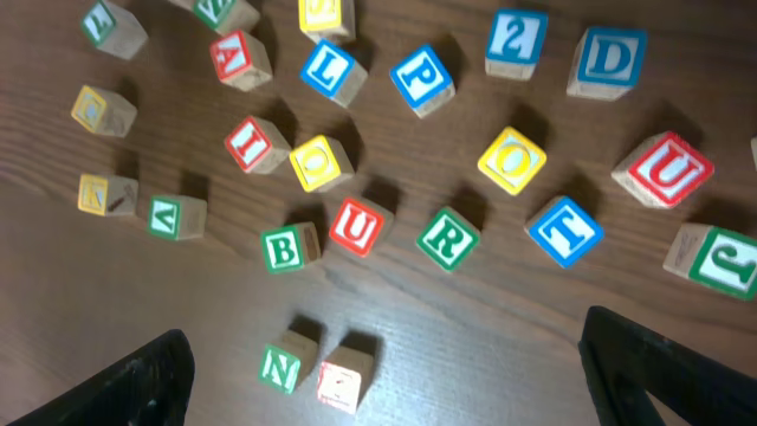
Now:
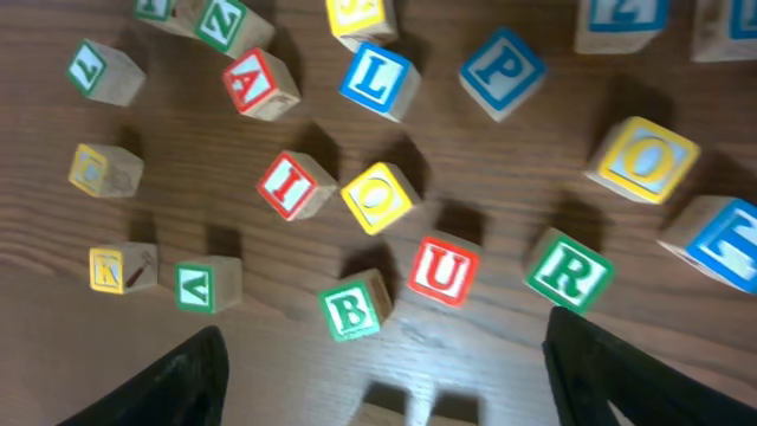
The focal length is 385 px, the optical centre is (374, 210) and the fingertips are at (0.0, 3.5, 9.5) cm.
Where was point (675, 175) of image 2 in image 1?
[530, 175]
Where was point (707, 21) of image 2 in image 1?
[574, 65]
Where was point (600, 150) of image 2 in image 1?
[486, 150]
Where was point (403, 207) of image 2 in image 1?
[334, 173]
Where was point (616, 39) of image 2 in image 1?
[507, 67]
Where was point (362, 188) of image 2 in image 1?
[305, 154]
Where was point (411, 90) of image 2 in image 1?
[356, 83]
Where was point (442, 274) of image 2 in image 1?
[355, 229]
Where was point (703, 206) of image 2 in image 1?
[551, 202]
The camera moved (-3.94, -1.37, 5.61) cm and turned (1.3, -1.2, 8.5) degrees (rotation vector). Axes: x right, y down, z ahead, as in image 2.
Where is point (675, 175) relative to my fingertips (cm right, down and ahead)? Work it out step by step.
Same point in image 1: (530, 175)
Lens distortion: small
With the camera's turn undone = (530, 175) rotated by (-1.3, 1.2, -8.5) degrees = (533, 160)
Disparity in x = 533 − 675 = -142 px
Pixels from centre = 533 − 374 = 159 px
Depth = (focal length × move right − pixels from centre × move ahead) ÷ disparity = (385 × (-3.94) − 159 × 5.61) ÷ (-142) = (-1516.9 − 891.99) ÷ (-142) = -2408.89 ÷ (-142) = 17.0 cm
Right of the camera ≈ 13.5 cm
Down from the camera ≈ -1.6 cm
Offset = (right, down, depth) − fingertips = (13.5, -1.6, 17.0) − (0.0, 3.5, 9.5) = (13.5, -5.1, 7.5) cm
Would the fingertips close on that exact spot? no
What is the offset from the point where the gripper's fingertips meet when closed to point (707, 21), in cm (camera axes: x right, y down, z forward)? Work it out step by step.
Same point in image 1: (574, 65)
Lens distortion: small
With the camera's turn undone = (574, 65) rotated by (-1.3, 1.2, -8.5) degrees = (559, 45)
Disparity in x = 559 − 707 = -148 px
Pixels from centre = 559 − 374 = 185 px
Depth = (focal length × move right − pixels from centre × move ahead) ÷ disparity = (385 × (-3.94) − 185 × 5.61) ÷ (-148) = (-1516.9 − 1037.85) ÷ (-148) = -2554.75 ÷ (-148) = 17.3 cm
Right of the camera ≈ 15.1 cm
Down from the camera ≈ -8.6 cm
Offset = (right, down, depth) − fingertips = (15.1, -8.6, 17.3) − (0.0, 3.5, 9.5) = (15.1, -12.1, 7.8) cm
Would the fingertips close on that exact spot? no
